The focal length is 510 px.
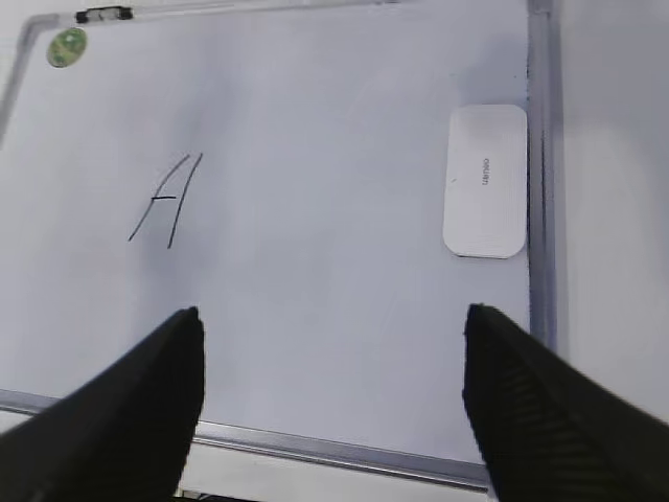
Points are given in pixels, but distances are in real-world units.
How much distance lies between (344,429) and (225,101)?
339 millimetres

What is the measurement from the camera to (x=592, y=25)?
0.464 metres

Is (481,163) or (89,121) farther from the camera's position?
(89,121)

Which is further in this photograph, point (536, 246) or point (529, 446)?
point (536, 246)

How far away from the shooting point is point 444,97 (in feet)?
1.555

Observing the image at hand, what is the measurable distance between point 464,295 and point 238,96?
0.303 meters

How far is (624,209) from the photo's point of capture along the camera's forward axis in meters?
0.410

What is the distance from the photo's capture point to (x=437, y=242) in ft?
1.421

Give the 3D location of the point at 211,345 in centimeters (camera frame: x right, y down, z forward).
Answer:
(-11.0, 10.0, 45.3)

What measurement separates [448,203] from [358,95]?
0.480ft

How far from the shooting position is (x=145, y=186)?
0.523 meters

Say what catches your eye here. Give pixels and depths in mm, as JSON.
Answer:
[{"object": "blackboard", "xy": [346, 452], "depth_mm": 398}, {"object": "tall angular letter", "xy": [167, 201], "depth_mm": 512}, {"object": "eraser", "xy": [484, 179], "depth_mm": 427}]

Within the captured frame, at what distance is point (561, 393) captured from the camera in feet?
0.265

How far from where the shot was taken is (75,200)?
1.766 ft

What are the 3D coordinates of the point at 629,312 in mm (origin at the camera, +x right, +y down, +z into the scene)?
(219, 60, 387)

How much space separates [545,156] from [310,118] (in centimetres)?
21.7

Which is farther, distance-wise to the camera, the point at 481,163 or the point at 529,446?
the point at 481,163

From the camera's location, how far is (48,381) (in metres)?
0.481
